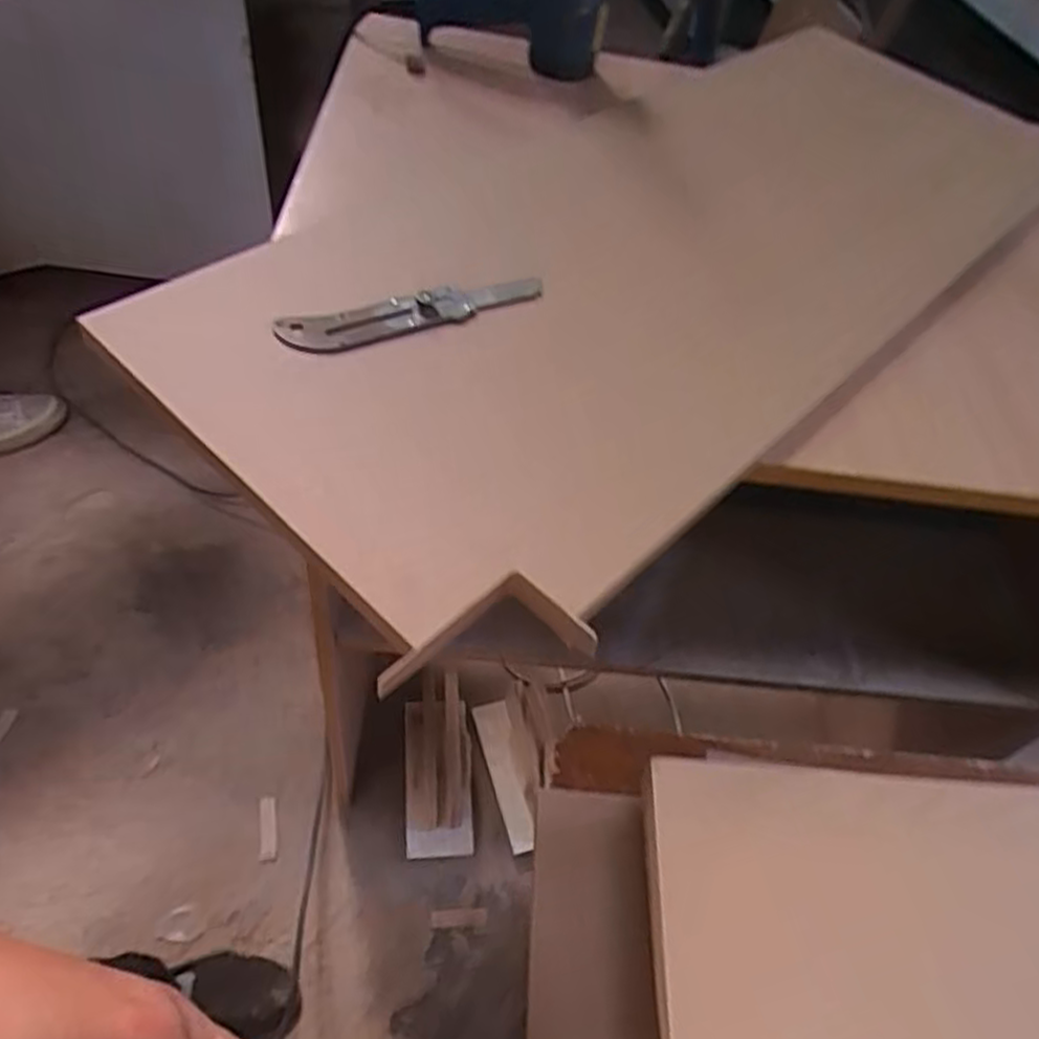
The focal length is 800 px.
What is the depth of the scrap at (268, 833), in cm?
121.5
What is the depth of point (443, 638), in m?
0.396
